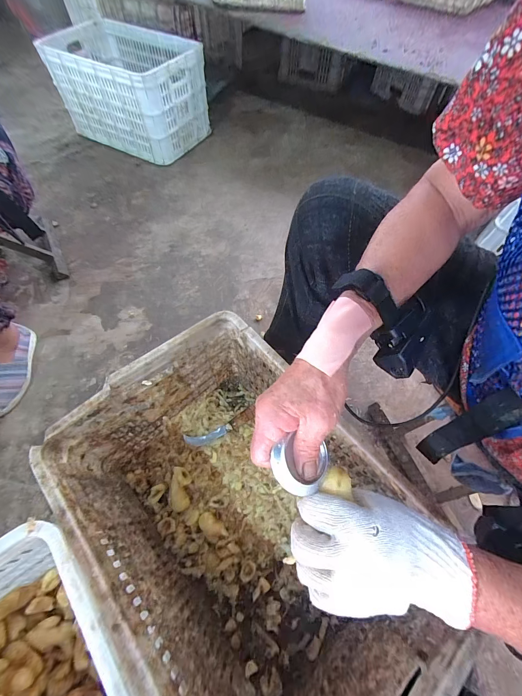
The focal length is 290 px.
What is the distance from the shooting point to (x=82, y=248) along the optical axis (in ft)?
3.097

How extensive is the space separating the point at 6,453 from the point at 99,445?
335 mm

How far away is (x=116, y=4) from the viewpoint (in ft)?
5.016

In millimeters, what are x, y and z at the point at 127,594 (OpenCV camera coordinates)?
(-156, 289, 338)

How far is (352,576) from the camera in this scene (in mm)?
222

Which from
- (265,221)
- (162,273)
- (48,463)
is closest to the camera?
(48,463)

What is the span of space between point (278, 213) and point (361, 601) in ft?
3.692

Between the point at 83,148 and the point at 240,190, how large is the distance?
2.434ft

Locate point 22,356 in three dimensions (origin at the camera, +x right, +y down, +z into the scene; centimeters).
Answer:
(-59.7, 2.2, 72.2)

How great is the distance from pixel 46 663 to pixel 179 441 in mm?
349

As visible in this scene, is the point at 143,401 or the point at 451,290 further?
the point at 143,401

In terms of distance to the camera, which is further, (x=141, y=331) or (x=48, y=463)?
(x=141, y=331)

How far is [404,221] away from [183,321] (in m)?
0.663

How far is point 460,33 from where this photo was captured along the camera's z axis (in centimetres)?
110.9

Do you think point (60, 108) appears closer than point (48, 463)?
No

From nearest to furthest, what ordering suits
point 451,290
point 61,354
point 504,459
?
point 504,459
point 451,290
point 61,354

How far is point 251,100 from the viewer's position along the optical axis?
1.547 m

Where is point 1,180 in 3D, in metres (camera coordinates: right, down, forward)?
(-0.536, -0.345, 0.595)

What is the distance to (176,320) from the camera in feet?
2.724

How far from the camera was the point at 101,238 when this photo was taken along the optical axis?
0.962m

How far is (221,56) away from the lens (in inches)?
62.17

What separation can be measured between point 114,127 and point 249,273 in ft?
2.955

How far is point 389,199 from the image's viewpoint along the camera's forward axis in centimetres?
33.8
